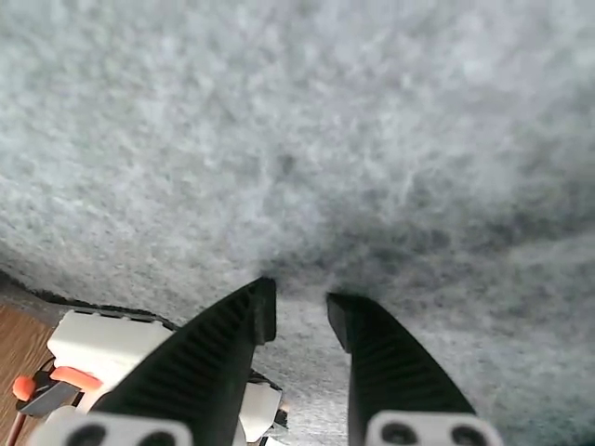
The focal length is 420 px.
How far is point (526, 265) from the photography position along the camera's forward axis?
0.08m

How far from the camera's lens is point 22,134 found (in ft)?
0.30

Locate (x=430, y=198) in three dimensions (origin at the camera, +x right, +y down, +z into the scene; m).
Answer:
(0.021, -0.004, 0.071)

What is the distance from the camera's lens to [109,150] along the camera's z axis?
87mm

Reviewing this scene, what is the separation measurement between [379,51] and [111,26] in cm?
4.0

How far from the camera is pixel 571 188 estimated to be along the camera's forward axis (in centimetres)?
6.2

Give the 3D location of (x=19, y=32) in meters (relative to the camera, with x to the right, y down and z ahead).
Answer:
(-0.048, -0.032, 0.069)

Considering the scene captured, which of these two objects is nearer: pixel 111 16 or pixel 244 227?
pixel 111 16

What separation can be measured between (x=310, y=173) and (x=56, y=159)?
61mm

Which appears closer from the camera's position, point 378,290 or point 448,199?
point 448,199

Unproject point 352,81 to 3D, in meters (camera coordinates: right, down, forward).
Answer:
(0.006, -0.020, 0.058)

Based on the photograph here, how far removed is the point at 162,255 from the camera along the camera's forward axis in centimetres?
11.8

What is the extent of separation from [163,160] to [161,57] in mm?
25

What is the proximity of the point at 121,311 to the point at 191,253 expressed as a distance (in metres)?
0.07

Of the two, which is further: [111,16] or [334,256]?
[334,256]

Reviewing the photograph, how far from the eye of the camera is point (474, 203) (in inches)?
2.73

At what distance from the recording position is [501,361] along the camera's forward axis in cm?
10.9

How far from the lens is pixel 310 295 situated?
0.11 meters

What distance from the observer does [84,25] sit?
6.4 centimetres

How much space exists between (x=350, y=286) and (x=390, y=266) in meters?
0.01

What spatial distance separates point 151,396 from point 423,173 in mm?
67
